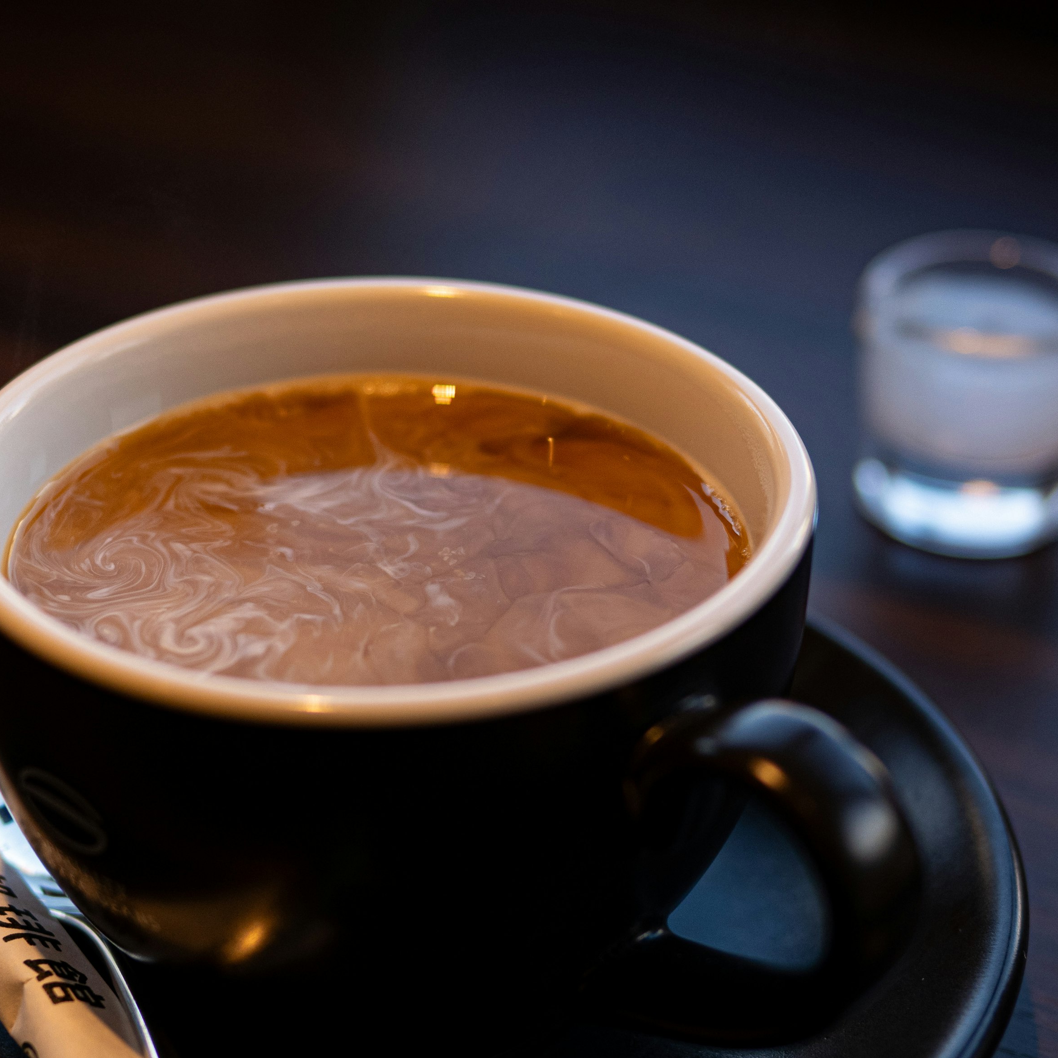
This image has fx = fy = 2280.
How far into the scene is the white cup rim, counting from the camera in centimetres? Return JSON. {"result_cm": 23.9}
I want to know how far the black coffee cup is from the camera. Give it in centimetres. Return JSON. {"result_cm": 24.3}
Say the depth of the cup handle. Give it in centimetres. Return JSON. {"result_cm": 23.5}
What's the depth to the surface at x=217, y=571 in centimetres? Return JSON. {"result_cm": 29.5}
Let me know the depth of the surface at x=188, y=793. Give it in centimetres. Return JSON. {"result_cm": 24.7}
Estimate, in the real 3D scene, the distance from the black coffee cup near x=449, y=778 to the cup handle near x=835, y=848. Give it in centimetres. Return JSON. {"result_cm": 4.1}
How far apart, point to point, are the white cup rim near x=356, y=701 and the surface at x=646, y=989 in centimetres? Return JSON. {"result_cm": 6.2}
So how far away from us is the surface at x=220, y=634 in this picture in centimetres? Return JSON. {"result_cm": 27.9}
